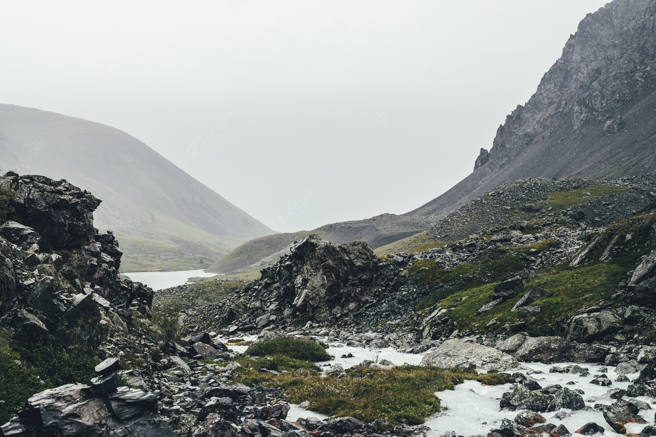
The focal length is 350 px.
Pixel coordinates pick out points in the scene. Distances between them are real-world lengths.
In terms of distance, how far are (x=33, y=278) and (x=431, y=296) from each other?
41.7 m

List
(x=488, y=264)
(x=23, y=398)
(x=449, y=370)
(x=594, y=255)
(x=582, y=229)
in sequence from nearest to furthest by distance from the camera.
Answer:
(x=23, y=398)
(x=449, y=370)
(x=594, y=255)
(x=488, y=264)
(x=582, y=229)

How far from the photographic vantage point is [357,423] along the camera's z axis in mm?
14977

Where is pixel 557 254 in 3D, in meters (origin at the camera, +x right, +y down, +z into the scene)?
(30.51, 4.77, 46.88)

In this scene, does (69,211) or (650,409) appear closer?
(650,409)

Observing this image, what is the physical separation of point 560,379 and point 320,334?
27710 millimetres

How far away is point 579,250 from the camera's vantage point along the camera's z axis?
4122 centimetres

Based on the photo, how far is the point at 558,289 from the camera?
32.7 m

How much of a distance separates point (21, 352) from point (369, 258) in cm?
4580

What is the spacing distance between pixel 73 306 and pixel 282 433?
43.8 ft

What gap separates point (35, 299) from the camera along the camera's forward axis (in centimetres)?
1756

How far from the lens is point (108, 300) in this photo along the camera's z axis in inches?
1212

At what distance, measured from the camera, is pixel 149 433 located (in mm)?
11078

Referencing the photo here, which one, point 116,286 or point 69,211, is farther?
point 116,286

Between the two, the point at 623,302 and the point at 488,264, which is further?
the point at 488,264

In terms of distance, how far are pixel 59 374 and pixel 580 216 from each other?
89102mm

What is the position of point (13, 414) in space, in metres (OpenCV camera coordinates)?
(-10.00, 6.25, 11.24)

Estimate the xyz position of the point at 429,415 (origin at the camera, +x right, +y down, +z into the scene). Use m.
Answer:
(4.69, 9.12, 16.31)

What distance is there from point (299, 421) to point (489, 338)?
69.8ft

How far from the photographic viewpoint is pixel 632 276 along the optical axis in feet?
91.0

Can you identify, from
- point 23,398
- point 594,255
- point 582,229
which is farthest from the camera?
point 582,229

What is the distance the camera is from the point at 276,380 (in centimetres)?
2208

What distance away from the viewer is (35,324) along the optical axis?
53.3 feet
